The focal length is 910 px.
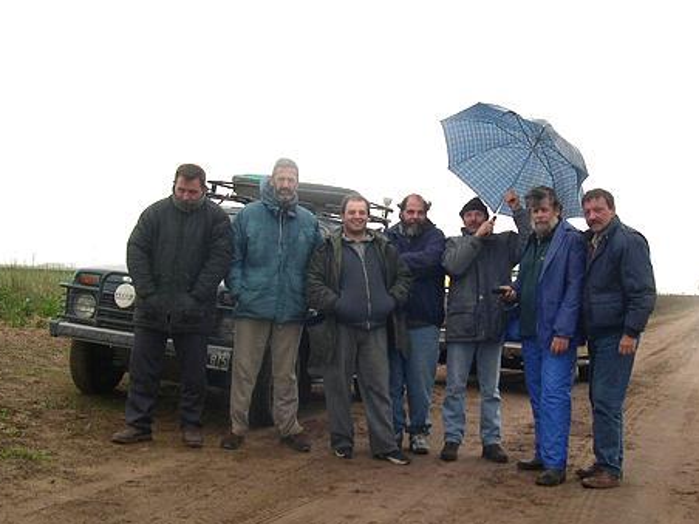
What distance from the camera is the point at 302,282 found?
23.0ft

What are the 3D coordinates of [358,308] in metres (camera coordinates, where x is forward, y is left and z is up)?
(6.65, -0.06, -0.34)

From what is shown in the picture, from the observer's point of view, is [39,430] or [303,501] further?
[39,430]

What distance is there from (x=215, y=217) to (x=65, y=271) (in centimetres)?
1440

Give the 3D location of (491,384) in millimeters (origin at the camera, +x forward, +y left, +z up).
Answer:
(6915, -1082, -935)

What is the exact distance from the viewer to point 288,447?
7.07 metres

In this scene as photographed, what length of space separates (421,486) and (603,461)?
1.31 meters

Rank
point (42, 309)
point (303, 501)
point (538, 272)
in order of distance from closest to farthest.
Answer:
point (303, 501) < point (538, 272) < point (42, 309)

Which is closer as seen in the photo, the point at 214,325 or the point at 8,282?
the point at 214,325

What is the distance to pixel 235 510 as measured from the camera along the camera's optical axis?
206 inches

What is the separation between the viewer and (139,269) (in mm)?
6818

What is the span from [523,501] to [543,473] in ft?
1.80

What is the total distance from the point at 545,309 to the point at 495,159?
130 cm

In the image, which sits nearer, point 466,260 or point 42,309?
point 466,260

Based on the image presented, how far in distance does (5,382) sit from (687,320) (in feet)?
119

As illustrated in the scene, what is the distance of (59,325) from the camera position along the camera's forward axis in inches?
316

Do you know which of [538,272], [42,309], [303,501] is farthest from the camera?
[42,309]

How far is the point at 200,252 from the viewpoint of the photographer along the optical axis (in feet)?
22.7

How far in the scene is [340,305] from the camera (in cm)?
665

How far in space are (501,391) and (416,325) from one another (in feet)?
15.8

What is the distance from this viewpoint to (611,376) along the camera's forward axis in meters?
6.15

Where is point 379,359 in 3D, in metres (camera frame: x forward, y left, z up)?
(6.80, -0.23, -0.73)

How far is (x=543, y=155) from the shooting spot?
6.88 metres
